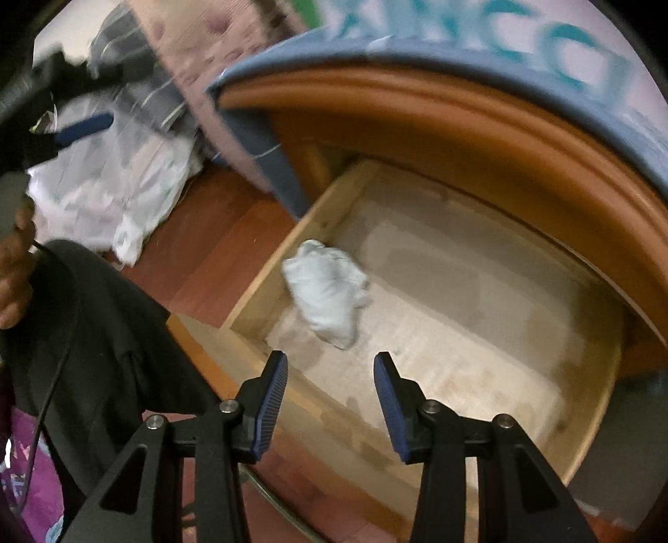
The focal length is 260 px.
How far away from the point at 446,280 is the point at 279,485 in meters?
0.525

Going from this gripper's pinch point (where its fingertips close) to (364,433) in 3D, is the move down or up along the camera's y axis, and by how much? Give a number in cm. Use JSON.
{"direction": "down", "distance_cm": 8.0}

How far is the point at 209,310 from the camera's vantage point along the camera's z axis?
2.146 ft

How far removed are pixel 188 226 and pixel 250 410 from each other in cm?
92.3

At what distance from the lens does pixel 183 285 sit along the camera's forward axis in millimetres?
715

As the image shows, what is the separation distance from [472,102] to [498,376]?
239 millimetres

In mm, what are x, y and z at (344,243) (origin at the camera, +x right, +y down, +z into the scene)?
(18, -53, 301)

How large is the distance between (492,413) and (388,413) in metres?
0.188

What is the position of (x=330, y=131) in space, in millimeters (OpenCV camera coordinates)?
(1, -121, 171)

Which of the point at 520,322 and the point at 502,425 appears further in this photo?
the point at 520,322

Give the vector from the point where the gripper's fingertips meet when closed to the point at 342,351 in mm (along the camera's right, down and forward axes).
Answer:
(13, 28, 128)

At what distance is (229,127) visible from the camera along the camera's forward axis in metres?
0.200

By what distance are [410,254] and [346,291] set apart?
0.291ft

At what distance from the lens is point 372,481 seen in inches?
4.57

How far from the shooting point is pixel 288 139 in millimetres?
218

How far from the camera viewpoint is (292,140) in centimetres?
21.7

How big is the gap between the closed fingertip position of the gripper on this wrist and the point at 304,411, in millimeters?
75

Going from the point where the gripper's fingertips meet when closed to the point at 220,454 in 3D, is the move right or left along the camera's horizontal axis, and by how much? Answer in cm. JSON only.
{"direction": "left", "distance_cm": 3.1}

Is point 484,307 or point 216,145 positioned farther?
point 216,145

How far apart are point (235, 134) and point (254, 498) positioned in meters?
0.686

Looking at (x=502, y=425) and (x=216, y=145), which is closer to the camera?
(x=502, y=425)

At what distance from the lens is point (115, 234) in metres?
0.770

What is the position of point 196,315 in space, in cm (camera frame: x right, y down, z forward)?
(-37.8, 7.7, 65.9)

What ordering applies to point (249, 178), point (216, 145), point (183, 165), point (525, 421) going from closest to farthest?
point (525, 421) → point (216, 145) → point (249, 178) → point (183, 165)

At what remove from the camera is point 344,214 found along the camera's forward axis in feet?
1.009

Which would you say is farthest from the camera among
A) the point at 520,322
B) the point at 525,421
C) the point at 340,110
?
the point at 520,322

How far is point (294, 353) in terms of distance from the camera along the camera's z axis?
0.268m
